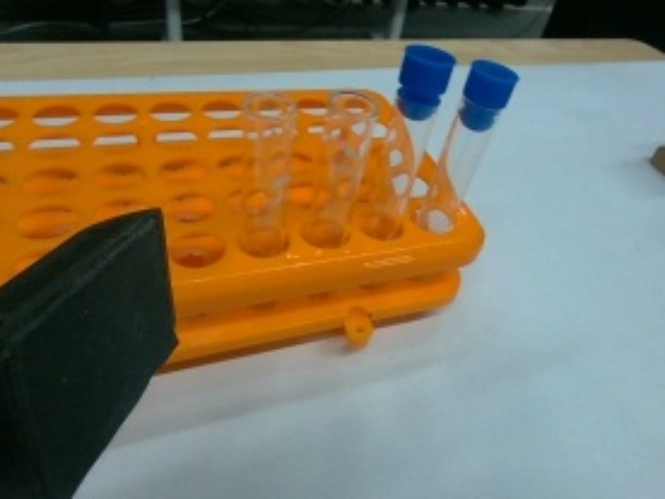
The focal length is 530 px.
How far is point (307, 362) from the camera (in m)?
0.21
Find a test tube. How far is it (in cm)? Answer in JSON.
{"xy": [492, 80], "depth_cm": 16.7}
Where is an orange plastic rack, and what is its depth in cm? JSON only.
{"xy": [1, 169], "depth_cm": 18.9}
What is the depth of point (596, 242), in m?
0.30
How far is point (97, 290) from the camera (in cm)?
6.7
